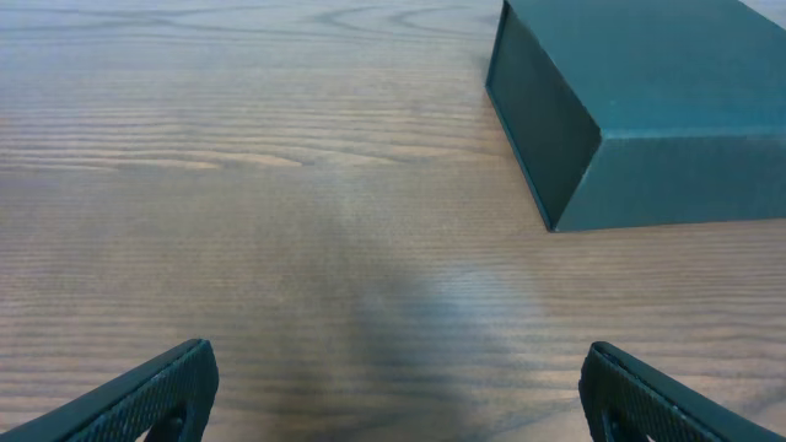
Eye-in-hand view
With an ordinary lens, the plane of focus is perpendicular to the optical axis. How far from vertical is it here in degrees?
approximately 51 degrees
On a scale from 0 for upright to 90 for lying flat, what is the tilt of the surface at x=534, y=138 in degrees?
approximately 1 degree
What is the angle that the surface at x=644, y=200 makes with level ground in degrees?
approximately 89 degrees
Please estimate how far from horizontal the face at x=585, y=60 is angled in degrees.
approximately 1 degree
